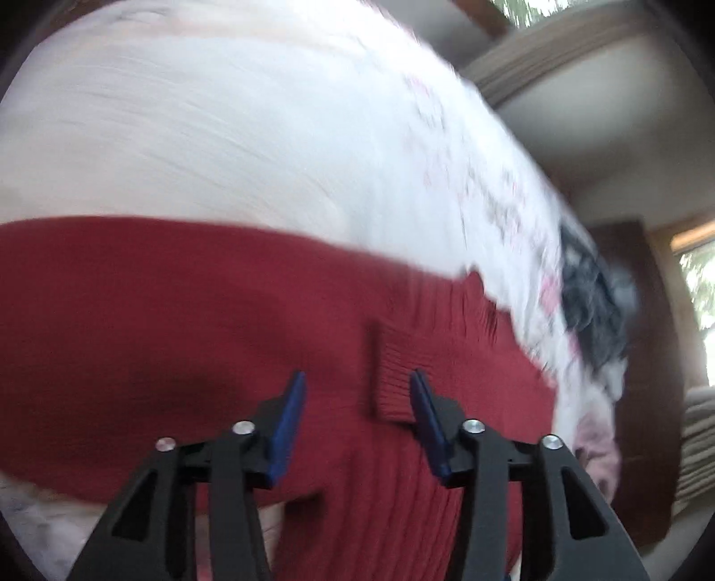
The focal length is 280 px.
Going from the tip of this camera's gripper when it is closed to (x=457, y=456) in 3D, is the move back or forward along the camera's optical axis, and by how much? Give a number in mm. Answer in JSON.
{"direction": "back", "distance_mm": 66}

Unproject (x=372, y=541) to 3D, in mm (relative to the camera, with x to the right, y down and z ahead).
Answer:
(8, 150, 127)

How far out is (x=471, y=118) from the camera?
596mm

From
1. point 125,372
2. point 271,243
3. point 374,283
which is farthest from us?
point 374,283

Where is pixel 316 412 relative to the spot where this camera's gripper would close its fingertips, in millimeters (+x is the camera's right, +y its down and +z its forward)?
(-23, 25, 13)

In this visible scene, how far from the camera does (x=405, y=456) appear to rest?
6.57 inches

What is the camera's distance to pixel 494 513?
0.041 metres

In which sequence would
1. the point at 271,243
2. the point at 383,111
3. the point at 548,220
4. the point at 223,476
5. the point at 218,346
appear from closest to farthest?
the point at 223,476, the point at 218,346, the point at 271,243, the point at 383,111, the point at 548,220

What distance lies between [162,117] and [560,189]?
75.68 inches

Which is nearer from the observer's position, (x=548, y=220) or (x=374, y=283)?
(x=374, y=283)

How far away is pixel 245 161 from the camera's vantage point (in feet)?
0.564

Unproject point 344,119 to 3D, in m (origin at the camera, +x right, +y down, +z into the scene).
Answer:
(-0.017, -0.213, 0.270)

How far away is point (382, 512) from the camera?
140mm

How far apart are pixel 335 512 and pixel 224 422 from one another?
8.0 cm

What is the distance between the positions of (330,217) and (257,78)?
0.182 metres

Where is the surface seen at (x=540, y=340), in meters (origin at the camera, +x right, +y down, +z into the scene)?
(0.334, 0.069, 0.429)

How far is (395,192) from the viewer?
286 millimetres

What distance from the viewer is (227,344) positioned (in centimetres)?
12.7

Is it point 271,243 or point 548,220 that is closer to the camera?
point 271,243

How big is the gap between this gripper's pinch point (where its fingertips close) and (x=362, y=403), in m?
0.045

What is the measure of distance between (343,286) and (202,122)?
172mm

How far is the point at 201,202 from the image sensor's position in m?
0.142

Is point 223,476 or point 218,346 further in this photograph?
point 218,346

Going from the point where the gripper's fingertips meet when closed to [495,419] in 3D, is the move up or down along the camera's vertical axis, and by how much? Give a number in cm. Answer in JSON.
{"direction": "down", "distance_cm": 8.7}

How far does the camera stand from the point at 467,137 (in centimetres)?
51.3

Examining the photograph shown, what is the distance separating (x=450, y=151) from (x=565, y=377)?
543 millimetres

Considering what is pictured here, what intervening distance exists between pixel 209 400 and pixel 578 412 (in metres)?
0.841
